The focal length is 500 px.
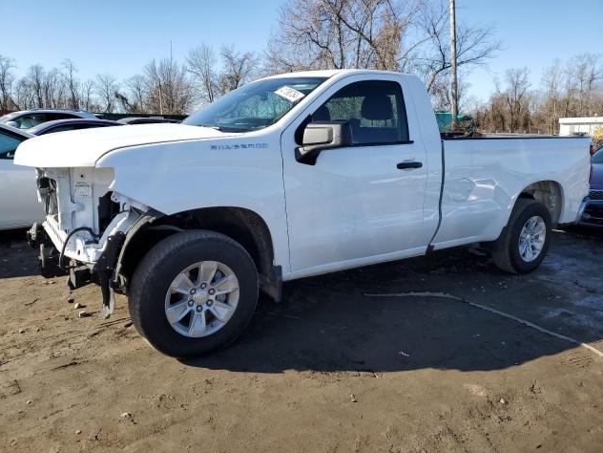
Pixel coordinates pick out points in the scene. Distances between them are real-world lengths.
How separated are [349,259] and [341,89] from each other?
4.51 feet

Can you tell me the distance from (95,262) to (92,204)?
472mm

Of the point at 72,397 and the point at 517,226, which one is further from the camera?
the point at 517,226

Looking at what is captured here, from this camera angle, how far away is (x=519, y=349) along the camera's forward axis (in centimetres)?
379

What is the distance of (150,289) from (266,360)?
0.96 metres

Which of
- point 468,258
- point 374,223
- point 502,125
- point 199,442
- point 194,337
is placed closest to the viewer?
point 199,442

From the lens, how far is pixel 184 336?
3367 mm

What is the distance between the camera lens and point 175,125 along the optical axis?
4.16m

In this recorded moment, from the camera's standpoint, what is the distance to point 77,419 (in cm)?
281

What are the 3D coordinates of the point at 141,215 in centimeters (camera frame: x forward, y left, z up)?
(321, 102, 7)

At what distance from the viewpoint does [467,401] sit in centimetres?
307

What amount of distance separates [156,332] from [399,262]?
11.0 ft

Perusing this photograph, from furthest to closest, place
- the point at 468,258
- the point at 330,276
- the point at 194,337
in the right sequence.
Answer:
the point at 468,258 > the point at 330,276 > the point at 194,337

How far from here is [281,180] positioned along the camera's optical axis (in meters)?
3.58

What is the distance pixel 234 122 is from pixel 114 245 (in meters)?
1.45

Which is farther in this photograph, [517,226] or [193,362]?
[517,226]

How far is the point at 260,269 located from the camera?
384 centimetres

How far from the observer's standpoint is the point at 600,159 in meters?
8.84

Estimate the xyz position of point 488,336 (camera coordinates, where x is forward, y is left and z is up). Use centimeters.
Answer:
(397, -148, -87)

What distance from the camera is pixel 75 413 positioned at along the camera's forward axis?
2.87 meters

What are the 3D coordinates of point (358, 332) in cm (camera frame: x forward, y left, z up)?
(398, -45, -83)

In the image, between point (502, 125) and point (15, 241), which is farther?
point (502, 125)

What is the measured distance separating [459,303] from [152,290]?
2.86 m
